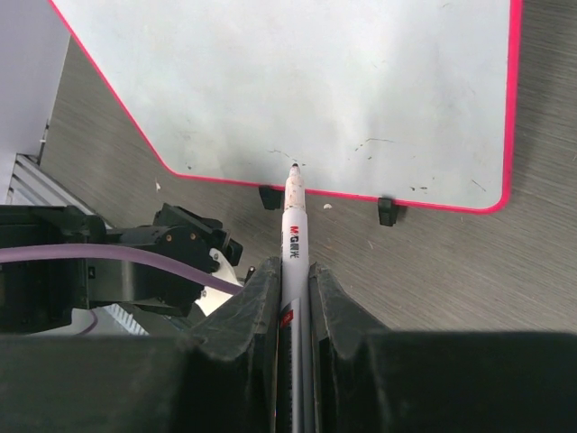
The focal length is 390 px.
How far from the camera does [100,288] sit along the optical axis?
0.838 feet

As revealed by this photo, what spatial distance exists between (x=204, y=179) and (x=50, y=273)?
26.7 centimetres

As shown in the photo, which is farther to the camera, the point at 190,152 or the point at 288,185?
the point at 190,152

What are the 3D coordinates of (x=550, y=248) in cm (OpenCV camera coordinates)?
(22.7, 2.8, 32.6)

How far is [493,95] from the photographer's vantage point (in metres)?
0.246

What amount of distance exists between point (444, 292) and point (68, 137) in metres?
0.677

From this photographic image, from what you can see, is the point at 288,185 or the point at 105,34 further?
the point at 105,34

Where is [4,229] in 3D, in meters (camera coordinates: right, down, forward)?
(-0.172, 0.008, 0.241)

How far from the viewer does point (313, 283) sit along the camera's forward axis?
11.8 centimetres

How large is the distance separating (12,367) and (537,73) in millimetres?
406

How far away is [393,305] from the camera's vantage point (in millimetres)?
400

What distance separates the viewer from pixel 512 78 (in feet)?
0.765

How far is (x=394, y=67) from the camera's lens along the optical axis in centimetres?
26.6

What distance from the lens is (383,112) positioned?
297 mm

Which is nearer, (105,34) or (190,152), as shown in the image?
(105,34)

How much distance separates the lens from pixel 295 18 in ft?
0.905

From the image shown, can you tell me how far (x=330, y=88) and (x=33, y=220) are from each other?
9.01 inches
